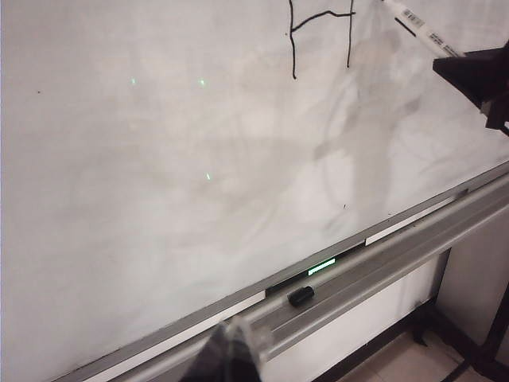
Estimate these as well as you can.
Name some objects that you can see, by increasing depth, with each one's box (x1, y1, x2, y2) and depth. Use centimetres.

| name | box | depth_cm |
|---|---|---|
| whiteboard | [2, 0, 509, 382] | 30.5 |
| black metal stand | [413, 285, 509, 382] | 131.7 |

